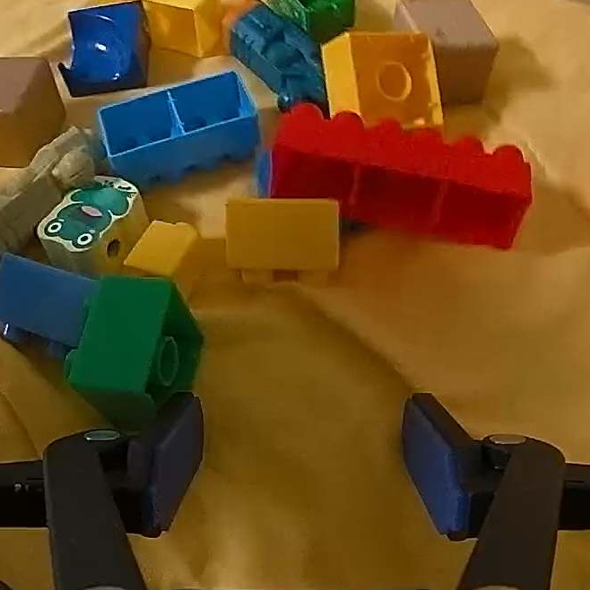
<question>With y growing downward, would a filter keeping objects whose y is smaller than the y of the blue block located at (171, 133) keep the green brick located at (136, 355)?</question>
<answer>no</answer>
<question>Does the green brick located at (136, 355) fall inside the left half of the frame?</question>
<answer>yes</answer>
